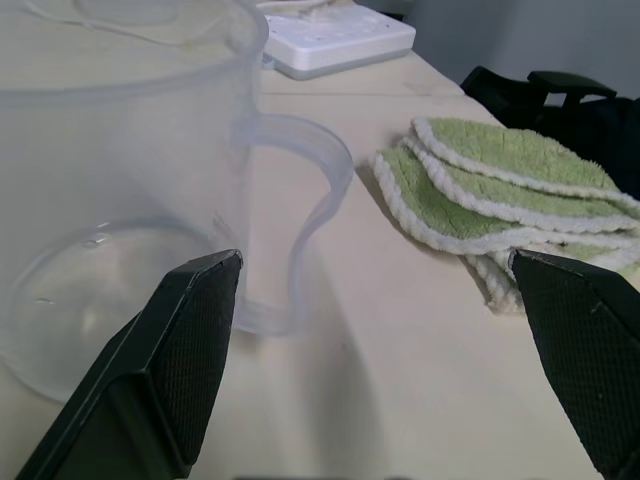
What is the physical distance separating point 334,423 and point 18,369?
0.352ft

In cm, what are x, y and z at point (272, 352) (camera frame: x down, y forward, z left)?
(4.3, 15.2, 1.6)

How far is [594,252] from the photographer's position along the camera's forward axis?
0.672ft

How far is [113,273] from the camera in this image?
16.3cm

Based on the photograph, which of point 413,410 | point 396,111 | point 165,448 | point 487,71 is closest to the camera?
point 165,448

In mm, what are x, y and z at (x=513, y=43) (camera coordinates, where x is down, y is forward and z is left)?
(-405, 804, -406)

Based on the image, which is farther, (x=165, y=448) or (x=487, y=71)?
(x=487, y=71)

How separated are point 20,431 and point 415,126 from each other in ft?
0.84

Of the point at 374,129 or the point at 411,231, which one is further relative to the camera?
the point at 374,129

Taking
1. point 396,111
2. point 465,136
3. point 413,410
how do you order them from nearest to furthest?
1. point 413,410
2. point 465,136
3. point 396,111

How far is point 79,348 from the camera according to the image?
0.14m

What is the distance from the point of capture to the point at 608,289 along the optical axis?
0.07 metres

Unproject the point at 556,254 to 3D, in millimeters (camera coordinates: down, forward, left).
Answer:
(7, 193, -119)

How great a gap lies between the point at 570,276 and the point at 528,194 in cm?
16.7

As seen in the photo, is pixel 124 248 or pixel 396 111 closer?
pixel 124 248

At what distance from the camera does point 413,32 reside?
0.44 meters

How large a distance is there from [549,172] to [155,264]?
234mm

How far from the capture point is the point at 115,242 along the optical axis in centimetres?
17.5

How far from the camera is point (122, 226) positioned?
0.18 metres

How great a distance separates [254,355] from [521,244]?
14.3 centimetres

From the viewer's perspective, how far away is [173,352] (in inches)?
2.45

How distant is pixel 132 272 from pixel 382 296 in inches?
4.34

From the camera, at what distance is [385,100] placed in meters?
0.35
